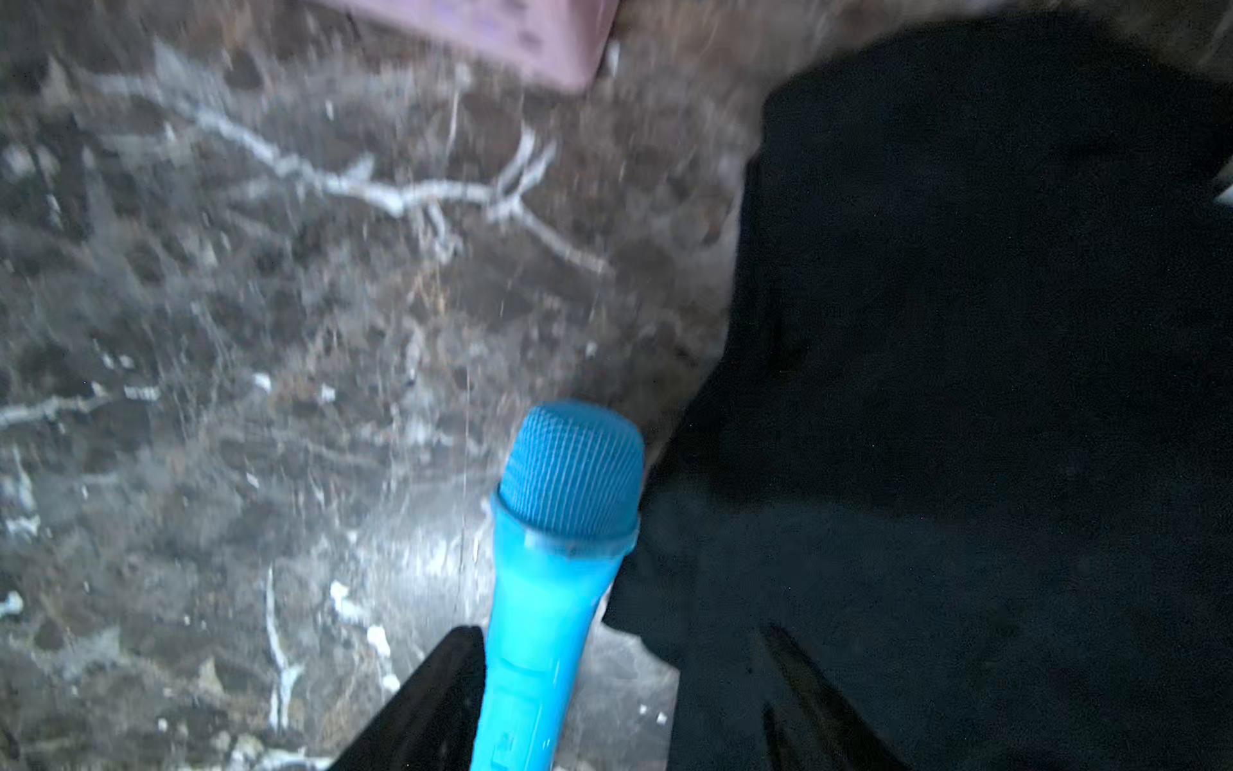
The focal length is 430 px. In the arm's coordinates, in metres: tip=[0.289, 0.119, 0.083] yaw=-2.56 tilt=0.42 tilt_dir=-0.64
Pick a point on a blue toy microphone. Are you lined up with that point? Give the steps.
Blue toy microphone: pixel (567, 501)
Where the gripper would land: (630, 565)
Error right in the image: about -0.016 m
Error up in the image: about 0.020 m
Image right, in the arm's axes = (cos(yaw), sin(yaw)) = (cos(-2.56), sin(-2.56)) = (-0.836, -0.549)
Image up, in the arm's axes = (-sin(yaw), cos(yaw)) = (0.549, -0.836)
Move = error right * image right + error up * image up = -0.016 * (-0.836, -0.549) + 0.020 * (0.549, -0.836) = (0.024, -0.008) m
Goal = tip + move = (0.289, 0.119) + (0.024, -0.008) = (0.313, 0.111) m
Distance to move = sqrt(0.024^2 + (-0.008)^2) = 0.025 m
Lined up (within 0.02 m)? 0.025 >= 0.02, so no
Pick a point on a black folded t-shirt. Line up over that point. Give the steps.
Black folded t-shirt: pixel (968, 333)
Where the gripper would land: (630, 565)
Error right in the image: about 0.104 m
Error up in the image: about 0.066 m
Image right, in the arm's axes = (cos(yaw), sin(yaw)) = (cos(-2.56), sin(-2.56)) = (-0.836, -0.549)
Image up, in the arm's axes = (-sin(yaw), cos(yaw)) = (0.549, -0.836)
Move = error right * image right + error up * image up = 0.104 * (-0.836, -0.549) + 0.066 * (0.549, -0.836) = (-0.051, -0.112) m
Goal = tip + move = (0.289, 0.119) + (-0.051, -0.112) = (0.238, 0.007) m
Distance to move = sqrt((-0.051)^2 + (-0.112)^2) = 0.123 m
Lined up before the move (within 0.02 m)? 0.123 >= 0.02, so no
